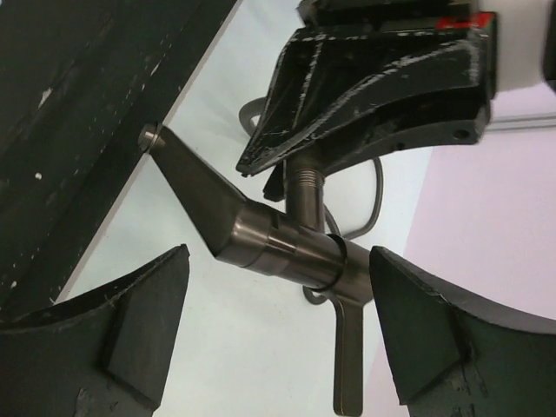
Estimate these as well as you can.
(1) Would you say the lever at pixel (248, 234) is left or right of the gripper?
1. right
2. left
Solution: 2
